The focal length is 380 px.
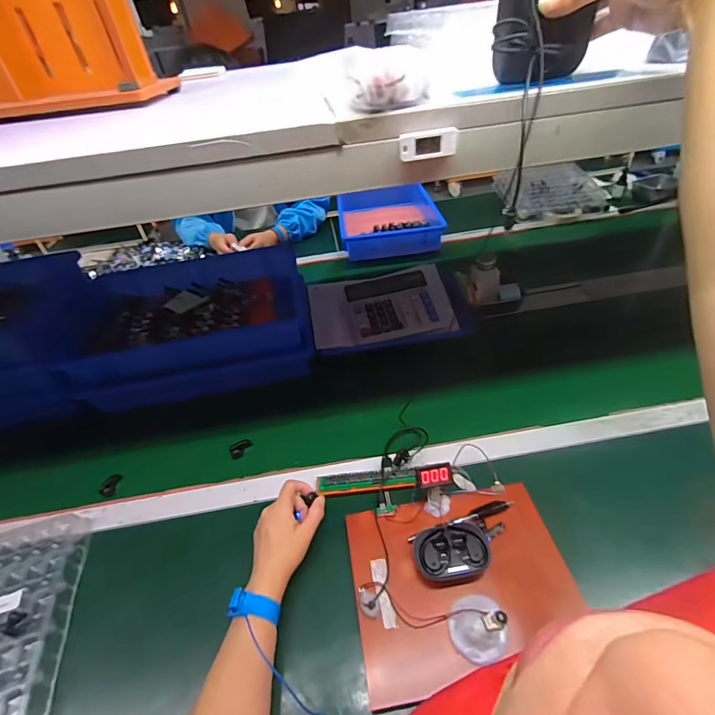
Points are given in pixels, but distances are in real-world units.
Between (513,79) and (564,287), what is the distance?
2.264ft

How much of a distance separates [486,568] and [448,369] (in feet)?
2.159

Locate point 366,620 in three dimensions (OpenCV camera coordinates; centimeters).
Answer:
(1.0, 29.3, 42.4)

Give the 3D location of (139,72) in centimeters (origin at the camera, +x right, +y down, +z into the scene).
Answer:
(-27.7, -36.2, 48.3)

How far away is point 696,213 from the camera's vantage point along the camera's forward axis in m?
0.260

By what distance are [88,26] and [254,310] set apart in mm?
464

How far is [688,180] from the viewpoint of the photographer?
26.7cm

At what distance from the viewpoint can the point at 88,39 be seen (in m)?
0.497

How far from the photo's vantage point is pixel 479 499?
1.692ft

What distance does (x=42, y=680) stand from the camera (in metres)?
0.402

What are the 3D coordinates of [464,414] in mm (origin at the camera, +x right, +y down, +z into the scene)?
(299, 159, 1062)

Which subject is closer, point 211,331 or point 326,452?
point 211,331

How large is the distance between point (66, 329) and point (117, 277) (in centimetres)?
29.7

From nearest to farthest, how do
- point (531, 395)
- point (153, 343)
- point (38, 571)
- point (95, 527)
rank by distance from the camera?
point (38, 571), point (95, 527), point (153, 343), point (531, 395)

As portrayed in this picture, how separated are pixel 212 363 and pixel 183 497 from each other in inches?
12.75

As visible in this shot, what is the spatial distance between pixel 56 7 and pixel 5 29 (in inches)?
2.85

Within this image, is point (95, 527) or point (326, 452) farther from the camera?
point (326, 452)

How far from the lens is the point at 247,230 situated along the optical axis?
1.385 meters

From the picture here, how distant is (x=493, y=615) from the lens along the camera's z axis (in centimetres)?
40.6

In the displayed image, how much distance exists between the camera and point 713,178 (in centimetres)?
24.8

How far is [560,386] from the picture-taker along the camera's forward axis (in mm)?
925

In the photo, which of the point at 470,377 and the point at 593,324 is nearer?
the point at 593,324

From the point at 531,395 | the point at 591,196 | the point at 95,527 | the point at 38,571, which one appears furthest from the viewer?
the point at 591,196
